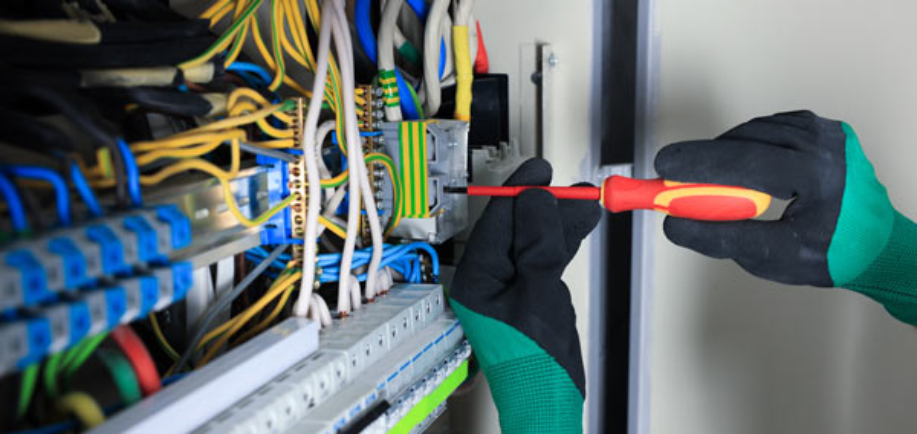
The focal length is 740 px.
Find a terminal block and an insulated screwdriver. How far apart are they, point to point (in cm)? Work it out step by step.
Terminal block: pixel (428, 178), depth ≈ 48.7 cm
Insulated screwdriver: pixel (653, 197), depth ≈ 44.2 cm
Gap in the image plane ≈ 13.7 cm
Depth gap = 48.7 − 44.2 = 4.5 cm
Straight-line distance = √(gap in the image plane² + depth gap²) = √(13.7² + 4.5²) = 14.4 cm
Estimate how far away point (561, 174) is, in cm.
63.6
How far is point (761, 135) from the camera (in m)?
0.465
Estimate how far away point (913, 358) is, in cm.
55.8
